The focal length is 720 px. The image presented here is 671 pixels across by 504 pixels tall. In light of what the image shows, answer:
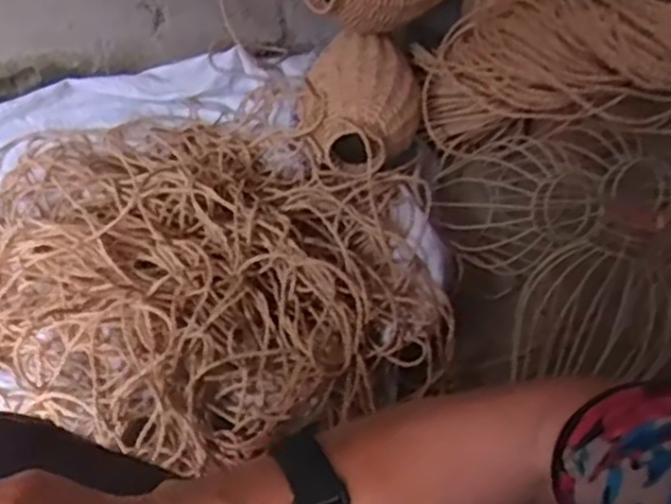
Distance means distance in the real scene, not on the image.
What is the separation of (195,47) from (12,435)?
0.972 m

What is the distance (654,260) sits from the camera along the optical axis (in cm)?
93.6

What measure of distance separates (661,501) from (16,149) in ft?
3.636

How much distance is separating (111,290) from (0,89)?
0.519 meters

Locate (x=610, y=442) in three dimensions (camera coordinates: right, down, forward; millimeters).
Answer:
(120, 84, 329)

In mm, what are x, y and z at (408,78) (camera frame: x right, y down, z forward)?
(106, -257, 1133)

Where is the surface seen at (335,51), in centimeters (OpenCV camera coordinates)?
(-0.3, -31.3, 117.6)

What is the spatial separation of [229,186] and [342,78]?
0.227 m

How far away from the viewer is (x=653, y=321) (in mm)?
916

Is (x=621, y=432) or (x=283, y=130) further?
(x=283, y=130)

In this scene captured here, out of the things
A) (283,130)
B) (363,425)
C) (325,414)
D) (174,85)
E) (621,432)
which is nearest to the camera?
(621,432)

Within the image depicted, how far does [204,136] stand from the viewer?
1.186 m

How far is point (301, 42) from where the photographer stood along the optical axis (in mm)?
1437

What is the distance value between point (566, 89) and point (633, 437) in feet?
2.706

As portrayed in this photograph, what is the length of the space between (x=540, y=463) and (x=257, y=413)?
0.589 m

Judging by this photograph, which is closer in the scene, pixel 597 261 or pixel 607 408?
pixel 607 408

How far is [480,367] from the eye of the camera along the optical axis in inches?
41.45

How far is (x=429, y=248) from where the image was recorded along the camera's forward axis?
3.468ft

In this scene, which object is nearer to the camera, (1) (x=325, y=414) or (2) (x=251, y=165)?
(1) (x=325, y=414)

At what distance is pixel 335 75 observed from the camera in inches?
42.60

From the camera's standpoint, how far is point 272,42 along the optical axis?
1338mm

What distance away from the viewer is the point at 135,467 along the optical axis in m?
0.485

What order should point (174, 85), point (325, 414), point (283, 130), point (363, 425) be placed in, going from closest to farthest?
point (363, 425), point (325, 414), point (283, 130), point (174, 85)
